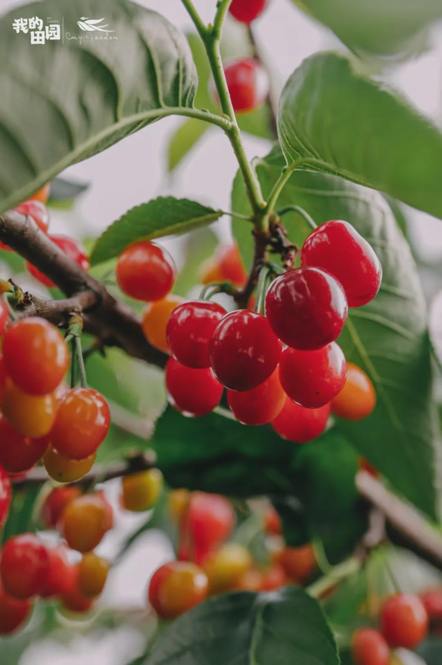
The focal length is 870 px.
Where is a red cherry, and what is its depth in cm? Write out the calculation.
Pixel: (344, 260)
Edge pixels: (315, 229), (375, 294)
Span in the image = √((375 − 315)² + (294 − 229)²) = 88 px
Physical span ≈ 2.1 cm
Distance from the camera = focal length × physical span ÷ span in the image = 870 × 2.1 ÷ 88 = 20.8 cm
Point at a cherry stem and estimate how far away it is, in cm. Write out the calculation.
Pixel: (299, 212)
Edge pixels: (283, 207), (317, 225)
Span in the image = √((317 − 283)² + (225 − 207)²) = 38 px
Physical span ≈ 1.0 cm
Distance from the camera = focal length × physical span ÷ span in the image = 870 × 1.0 ÷ 38 = 22.9 cm
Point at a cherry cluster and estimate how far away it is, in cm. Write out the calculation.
Pixel: (262, 338)
Edge pixels: (144, 324), (364, 372)
Span in the image = √((364 − 144)² + (372 − 324)²) = 225 px
Physical span ≈ 5.3 cm
Distance from the camera = focal length × physical span ÷ span in the image = 870 × 5.3 ÷ 225 = 20.5 cm
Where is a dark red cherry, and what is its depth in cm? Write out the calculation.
Pixel: (305, 308)
Edge pixels: (281, 274), (330, 341)
Span in the image = √((330 − 281)² + (341 − 274)²) = 83 px
Physical span ≈ 1.8 cm
Distance from the camera = focal length × physical span ÷ span in the image = 870 × 1.8 ÷ 83 = 18.9 cm
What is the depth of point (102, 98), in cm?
18.4
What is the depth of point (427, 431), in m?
0.265
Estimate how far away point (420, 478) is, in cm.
26.9
